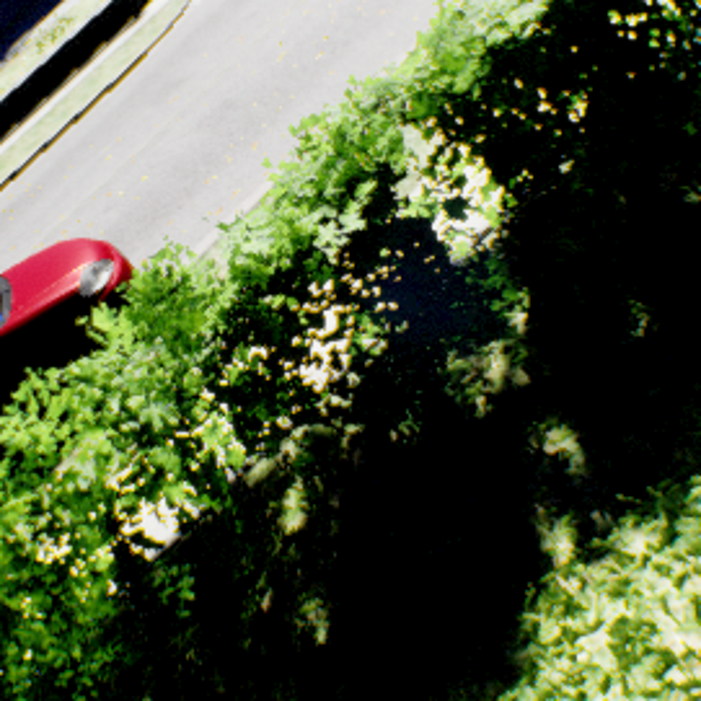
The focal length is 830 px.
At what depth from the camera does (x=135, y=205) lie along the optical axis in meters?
10.9

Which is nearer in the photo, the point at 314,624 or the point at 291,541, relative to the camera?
the point at 314,624

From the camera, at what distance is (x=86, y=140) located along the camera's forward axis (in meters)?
14.4

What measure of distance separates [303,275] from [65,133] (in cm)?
1309

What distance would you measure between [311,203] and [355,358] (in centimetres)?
101

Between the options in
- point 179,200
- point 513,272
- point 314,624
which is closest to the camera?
point 314,624

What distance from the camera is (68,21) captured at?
2454 cm

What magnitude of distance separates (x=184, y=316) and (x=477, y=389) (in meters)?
2.03

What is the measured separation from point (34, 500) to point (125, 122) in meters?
10.6

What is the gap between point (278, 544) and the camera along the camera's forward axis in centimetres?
566

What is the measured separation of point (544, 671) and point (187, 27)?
14331 mm

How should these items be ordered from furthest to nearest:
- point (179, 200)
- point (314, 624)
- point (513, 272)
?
point (179, 200)
point (513, 272)
point (314, 624)

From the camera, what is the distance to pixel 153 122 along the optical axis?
42.0ft

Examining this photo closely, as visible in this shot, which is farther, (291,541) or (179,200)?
(179,200)

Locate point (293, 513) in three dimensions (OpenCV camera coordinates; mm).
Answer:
(-420, 1021, 5702)

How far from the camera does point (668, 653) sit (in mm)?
3999

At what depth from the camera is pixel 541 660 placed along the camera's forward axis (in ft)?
14.2

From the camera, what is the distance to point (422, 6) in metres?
9.83

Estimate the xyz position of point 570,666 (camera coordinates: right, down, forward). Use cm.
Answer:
(93, 136, 417)

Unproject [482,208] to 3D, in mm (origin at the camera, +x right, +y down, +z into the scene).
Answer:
(926, -1088, 6159)

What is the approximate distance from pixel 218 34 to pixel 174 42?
183 cm

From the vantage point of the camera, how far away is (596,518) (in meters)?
4.61
